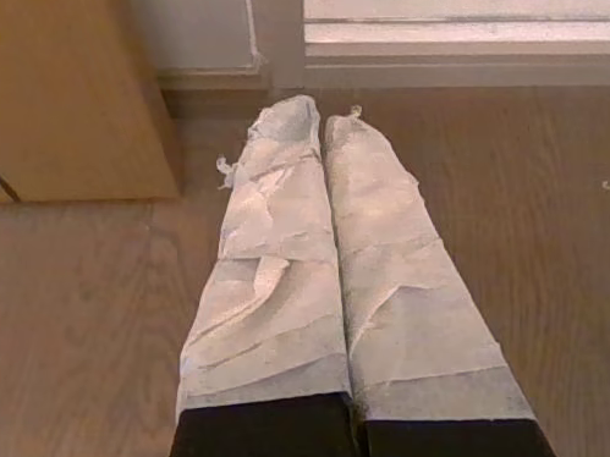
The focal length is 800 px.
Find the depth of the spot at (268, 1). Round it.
About 0.69 m.
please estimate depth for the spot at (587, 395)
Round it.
About 0.71 m.
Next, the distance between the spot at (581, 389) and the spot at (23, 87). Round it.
About 0.53 m.
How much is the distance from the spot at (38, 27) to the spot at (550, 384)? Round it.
About 0.52 m.
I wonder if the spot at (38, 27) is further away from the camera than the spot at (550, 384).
No.
